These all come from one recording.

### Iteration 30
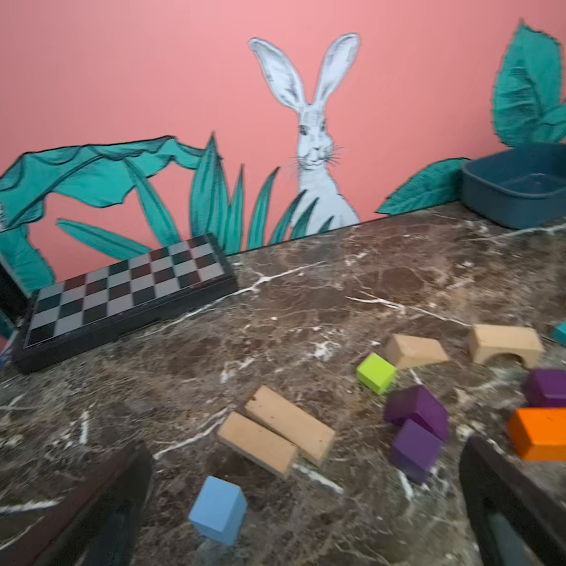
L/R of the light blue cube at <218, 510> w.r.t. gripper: left
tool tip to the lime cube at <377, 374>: 25 centimetres
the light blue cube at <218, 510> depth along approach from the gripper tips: 7 centimetres

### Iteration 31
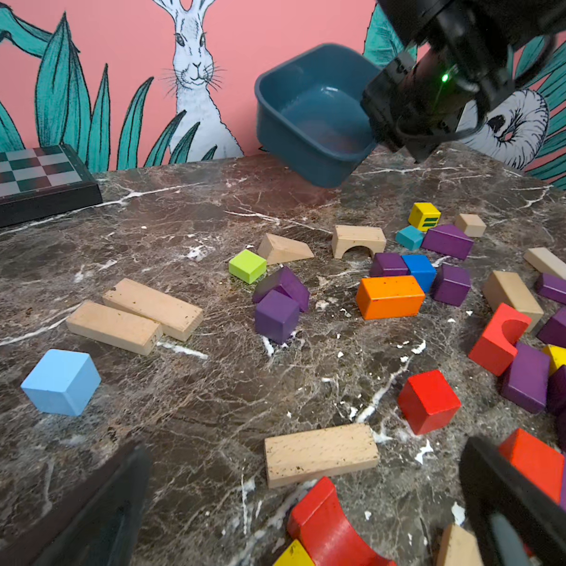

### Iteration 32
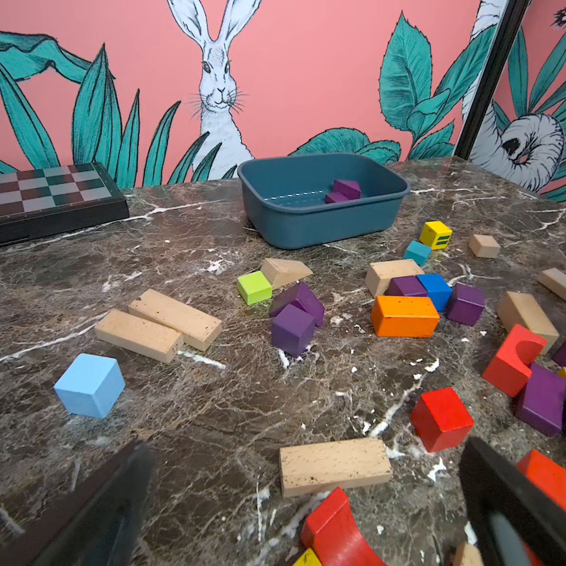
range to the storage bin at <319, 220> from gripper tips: 34 centimetres
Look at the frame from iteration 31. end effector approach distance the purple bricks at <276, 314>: 17 centimetres
